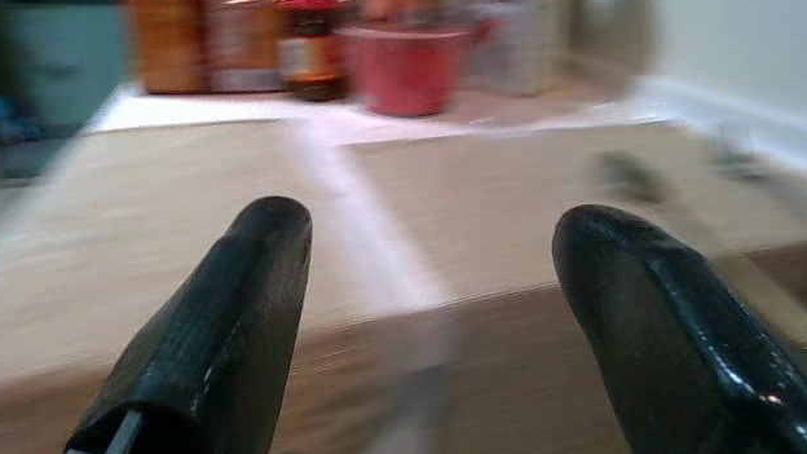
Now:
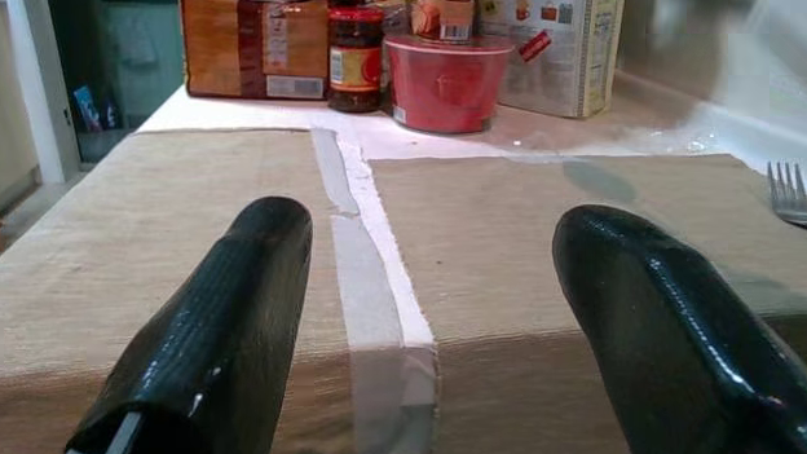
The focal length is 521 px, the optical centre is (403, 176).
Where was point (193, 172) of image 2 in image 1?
[164, 168]
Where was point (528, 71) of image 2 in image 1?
[483, 52]
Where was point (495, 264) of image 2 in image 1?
[485, 231]
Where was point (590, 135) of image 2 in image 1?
[543, 110]
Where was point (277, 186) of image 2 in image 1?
[255, 176]
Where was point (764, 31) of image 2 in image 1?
[695, 6]
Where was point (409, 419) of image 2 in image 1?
[422, 383]
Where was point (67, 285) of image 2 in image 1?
[61, 285]
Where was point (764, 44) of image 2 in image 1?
[697, 18]
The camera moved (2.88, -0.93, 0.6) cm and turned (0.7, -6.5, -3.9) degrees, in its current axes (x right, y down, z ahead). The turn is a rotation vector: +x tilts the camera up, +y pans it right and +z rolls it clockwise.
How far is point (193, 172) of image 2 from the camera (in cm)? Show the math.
Match in image 1: (164, 168)
Lens distortion: small
Corrected for the turn = (164, 168) rotated by (-0.7, 6.5, 3.9) degrees = (233, 161)
Disparity in x = 233 − 193 = 40 px
Pixels from centre = 233 − 403 = -170 px
Depth = (focal length × move right − pixels from centre × move ahead) ÷ disparity = (521 × 2.88 − (-170) × 0.6) ÷ 40 = (1500.48 − (-102)) ÷ 40 = 1602.48 ÷ 40 = 40.1 cm
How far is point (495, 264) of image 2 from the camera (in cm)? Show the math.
Match in image 1: (485, 231)
Lens distortion: small
Corrected for the turn = (485, 231) rotated by (-0.7, 6.5, 3.9) degrees = (543, 247)
Disparity in x = 543 − 495 = 48 px
Pixels from centre = 543 − 403 = 140 px
Depth = (focal length × move right − pixels from centre × move ahead) ÷ disparity = (521 × 2.88 − 140 × 0.6) ÷ 48 = (1500.48 − 84) ÷ 48 = 1416.48 ÷ 48 = 29.5 cm
